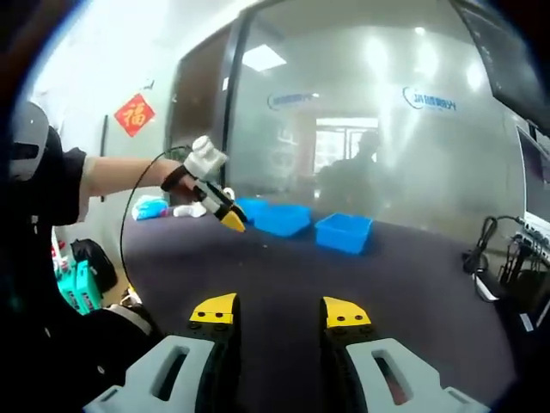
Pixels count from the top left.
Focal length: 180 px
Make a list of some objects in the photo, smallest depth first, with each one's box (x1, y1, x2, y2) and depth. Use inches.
blue plastic basket: [315, 213, 372, 255]; 14.9 in
blue plastic basket: [254, 205, 311, 237]; 18.0 in
blue plastic basket: [235, 198, 268, 222]; 24.2 in

